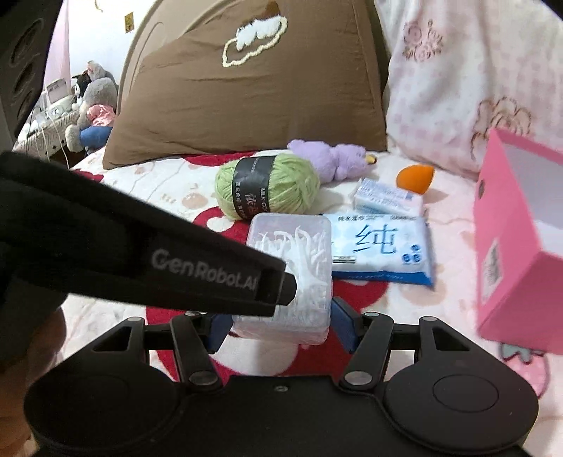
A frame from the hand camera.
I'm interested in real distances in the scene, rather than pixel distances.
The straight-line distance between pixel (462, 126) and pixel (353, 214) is 22 cm.
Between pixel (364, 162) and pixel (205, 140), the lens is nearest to pixel (364, 162).
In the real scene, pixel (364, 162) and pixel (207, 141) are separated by 28 cm, point to point.
